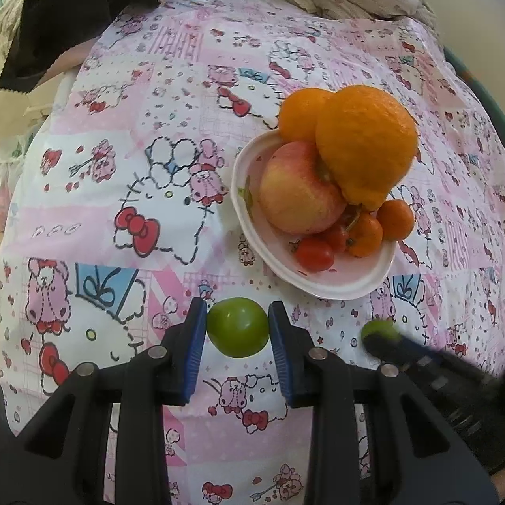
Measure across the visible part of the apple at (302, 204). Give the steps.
Real size ≈ 7.7 cm
Opposite edges: (274, 153), (319, 233)
Size in the image = √((319 − 274)² + (233 − 153)²) = 92 px
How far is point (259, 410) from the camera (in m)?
0.166
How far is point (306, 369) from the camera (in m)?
0.074
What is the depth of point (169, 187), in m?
0.216
